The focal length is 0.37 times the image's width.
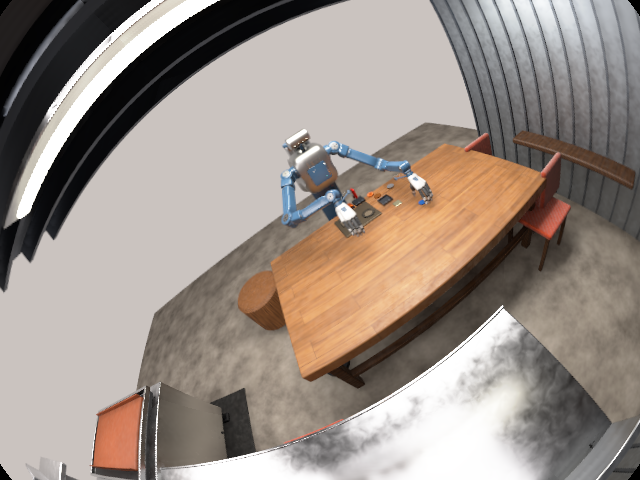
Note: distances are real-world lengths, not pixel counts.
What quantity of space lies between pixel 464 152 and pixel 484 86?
3.508 ft

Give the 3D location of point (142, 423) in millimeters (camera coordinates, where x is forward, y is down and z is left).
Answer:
(1044, 1418, 1372)

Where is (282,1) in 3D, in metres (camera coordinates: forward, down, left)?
(1.501, -2.442, 0.384)

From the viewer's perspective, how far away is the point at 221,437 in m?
1.55

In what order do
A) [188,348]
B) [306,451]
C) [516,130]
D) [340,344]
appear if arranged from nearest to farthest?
[306,451] → [340,344] → [516,130] → [188,348]

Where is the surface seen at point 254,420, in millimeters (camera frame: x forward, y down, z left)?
(1811, 1807, 656)

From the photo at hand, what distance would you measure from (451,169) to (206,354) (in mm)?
3791

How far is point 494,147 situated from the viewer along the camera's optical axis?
7.755 ft

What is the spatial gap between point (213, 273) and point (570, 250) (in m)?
5.69

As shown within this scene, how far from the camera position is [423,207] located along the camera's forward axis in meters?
1.68

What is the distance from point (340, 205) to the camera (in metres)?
1.58

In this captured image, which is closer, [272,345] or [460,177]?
[460,177]

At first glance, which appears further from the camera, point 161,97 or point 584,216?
point 161,97

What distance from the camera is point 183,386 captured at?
257.4 cm

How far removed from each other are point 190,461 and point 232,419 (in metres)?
0.82

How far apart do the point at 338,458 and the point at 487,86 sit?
11.330 ft

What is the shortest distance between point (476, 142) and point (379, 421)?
2.44 metres

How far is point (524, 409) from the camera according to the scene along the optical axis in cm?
44.9

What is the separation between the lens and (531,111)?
1492 mm

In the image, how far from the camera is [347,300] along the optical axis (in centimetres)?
144.1

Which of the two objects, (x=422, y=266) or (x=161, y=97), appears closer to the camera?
(x=422, y=266)

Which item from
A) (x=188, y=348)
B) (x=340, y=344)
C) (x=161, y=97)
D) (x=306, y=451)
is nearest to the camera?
(x=306, y=451)

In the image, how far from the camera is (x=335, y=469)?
62.9 cm
